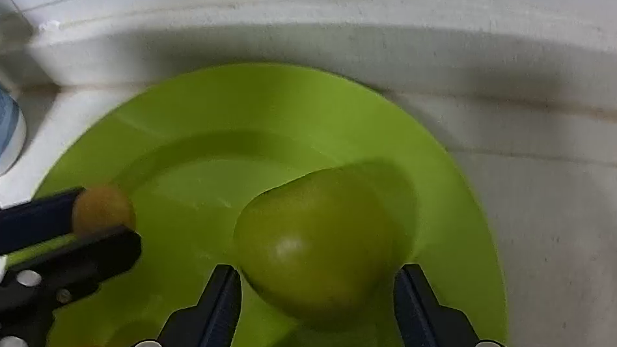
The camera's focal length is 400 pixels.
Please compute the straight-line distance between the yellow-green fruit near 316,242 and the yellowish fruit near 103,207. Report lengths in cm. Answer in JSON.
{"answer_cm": 8.1}
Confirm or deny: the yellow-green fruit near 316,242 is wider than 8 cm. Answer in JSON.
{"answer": false}
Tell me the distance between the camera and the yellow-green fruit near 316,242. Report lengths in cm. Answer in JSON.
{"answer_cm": 11.4}
